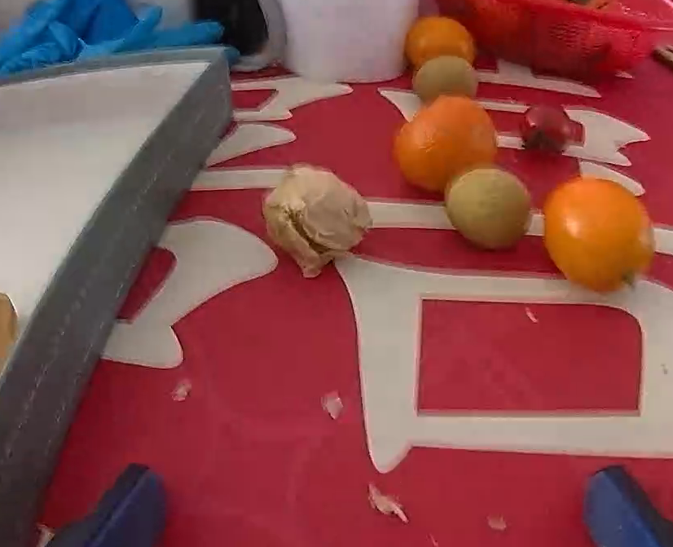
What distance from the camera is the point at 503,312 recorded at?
0.141m

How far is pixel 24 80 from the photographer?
217mm

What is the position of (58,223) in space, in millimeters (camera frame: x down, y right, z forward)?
(-22, -111, 178)

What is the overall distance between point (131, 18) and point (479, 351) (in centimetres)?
25.6

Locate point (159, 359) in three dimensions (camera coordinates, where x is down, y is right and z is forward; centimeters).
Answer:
(2.4, -5.1, 13.7)

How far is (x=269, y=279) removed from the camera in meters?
0.154

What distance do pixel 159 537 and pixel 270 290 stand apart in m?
0.078

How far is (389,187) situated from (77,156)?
0.477 feet

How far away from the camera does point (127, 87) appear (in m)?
0.212

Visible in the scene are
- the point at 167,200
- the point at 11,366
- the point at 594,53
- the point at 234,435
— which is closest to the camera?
the point at 11,366

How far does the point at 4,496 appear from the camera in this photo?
0.292ft

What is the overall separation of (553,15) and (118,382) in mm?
242

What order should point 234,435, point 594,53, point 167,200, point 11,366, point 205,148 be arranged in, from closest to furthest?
point 11,366 → point 234,435 → point 167,200 → point 205,148 → point 594,53

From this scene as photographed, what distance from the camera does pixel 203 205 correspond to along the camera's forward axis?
0.181 meters

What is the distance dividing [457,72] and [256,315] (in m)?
0.140

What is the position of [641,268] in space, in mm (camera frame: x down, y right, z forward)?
(-3, 89, 127)

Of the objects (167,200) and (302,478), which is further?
(167,200)

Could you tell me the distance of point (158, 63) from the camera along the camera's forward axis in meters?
0.203

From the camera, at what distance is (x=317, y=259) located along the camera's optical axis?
145 mm

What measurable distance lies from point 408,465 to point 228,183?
12.5 centimetres

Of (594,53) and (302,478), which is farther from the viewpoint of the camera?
(594,53)

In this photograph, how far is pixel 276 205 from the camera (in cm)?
14.4

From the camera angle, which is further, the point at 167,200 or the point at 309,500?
the point at 167,200
